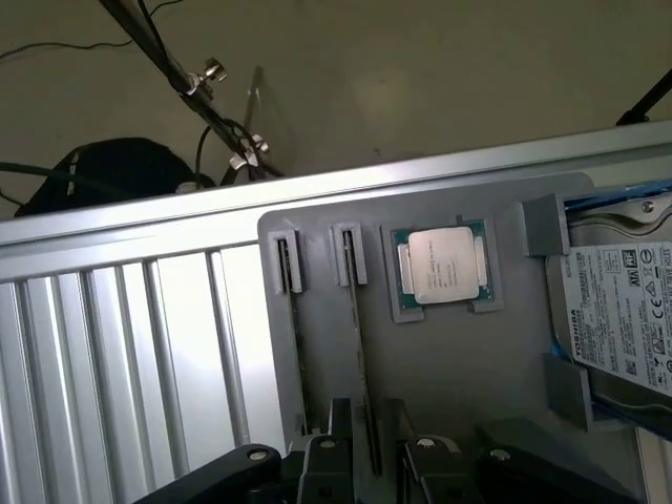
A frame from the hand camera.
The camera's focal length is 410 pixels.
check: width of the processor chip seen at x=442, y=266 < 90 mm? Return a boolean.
true

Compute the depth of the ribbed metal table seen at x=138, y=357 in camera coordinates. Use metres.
0.253 m

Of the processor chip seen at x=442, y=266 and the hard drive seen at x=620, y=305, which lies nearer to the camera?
the hard drive

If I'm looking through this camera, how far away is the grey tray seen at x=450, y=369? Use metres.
0.248 m

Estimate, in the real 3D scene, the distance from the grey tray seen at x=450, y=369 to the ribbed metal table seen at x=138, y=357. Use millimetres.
191 mm

